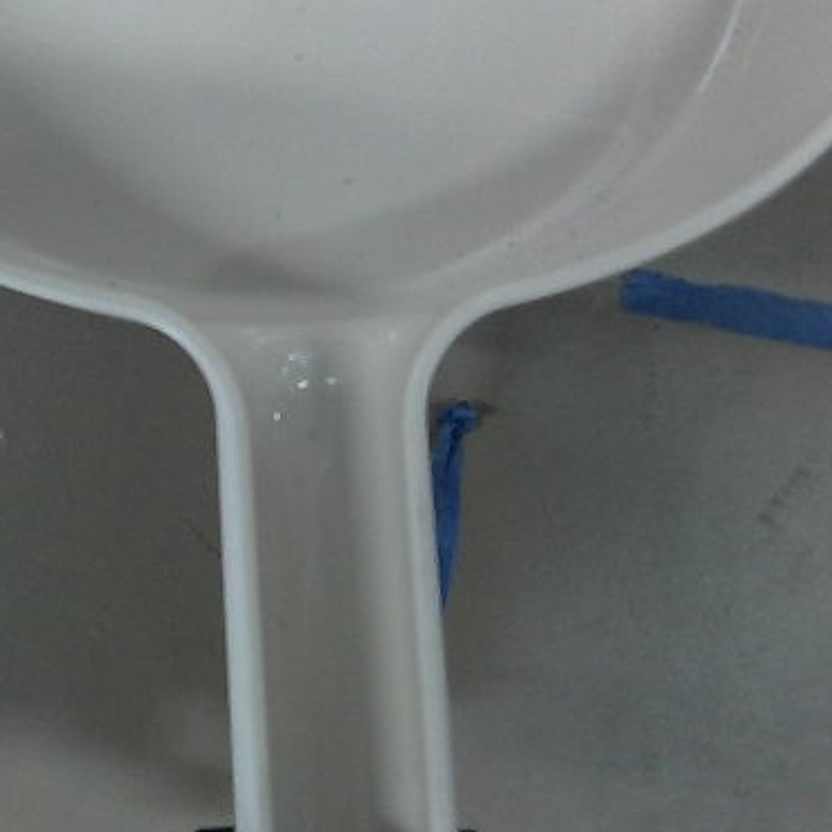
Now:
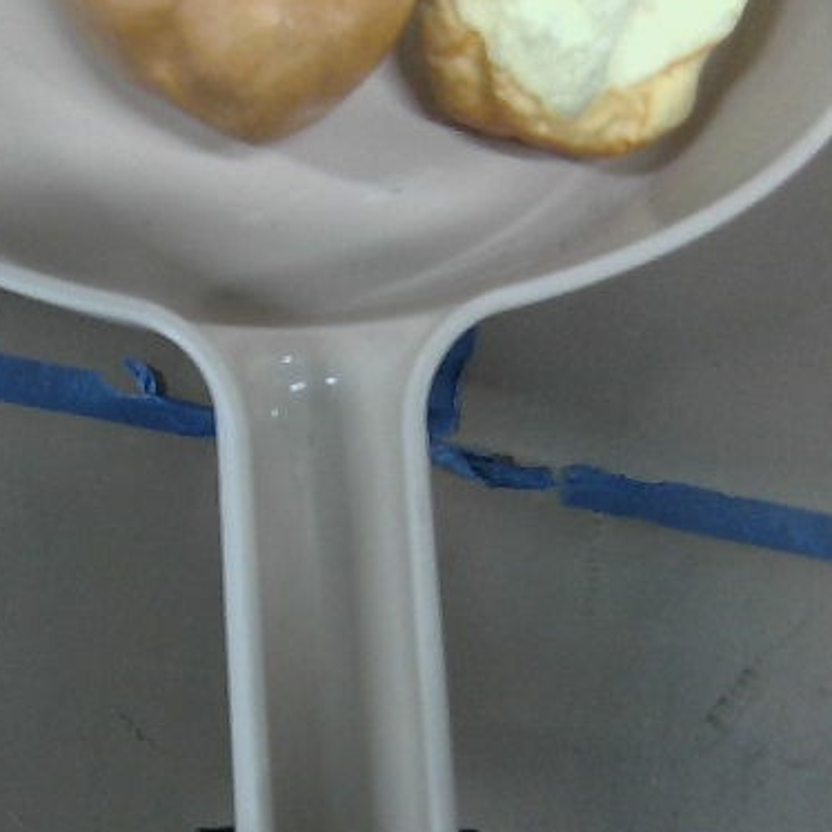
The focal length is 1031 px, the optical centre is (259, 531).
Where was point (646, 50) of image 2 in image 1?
out of view
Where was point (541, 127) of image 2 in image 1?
out of view
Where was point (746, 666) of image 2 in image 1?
[799, 466]
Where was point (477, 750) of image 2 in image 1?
[536, 554]
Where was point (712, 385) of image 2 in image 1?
hidden
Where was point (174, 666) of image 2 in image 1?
hidden
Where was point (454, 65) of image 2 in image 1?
out of view
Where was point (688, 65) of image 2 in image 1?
out of view
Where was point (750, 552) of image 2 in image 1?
[807, 354]
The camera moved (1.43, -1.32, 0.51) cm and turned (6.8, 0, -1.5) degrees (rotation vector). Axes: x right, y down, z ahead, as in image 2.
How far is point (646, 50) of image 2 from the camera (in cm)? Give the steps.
In image 1: out of view, so can't triangulate
Depth ~ 19.3 cm
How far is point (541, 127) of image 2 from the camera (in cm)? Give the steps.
In image 1: out of view, so can't triangulate
Depth ~ 20.0 cm
